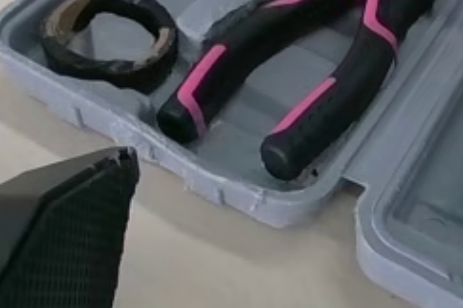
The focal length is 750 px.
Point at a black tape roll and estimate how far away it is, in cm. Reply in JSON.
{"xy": [145, 71], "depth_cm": 23.4}
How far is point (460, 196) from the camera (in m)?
0.221
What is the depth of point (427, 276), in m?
0.190
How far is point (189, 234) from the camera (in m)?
0.215
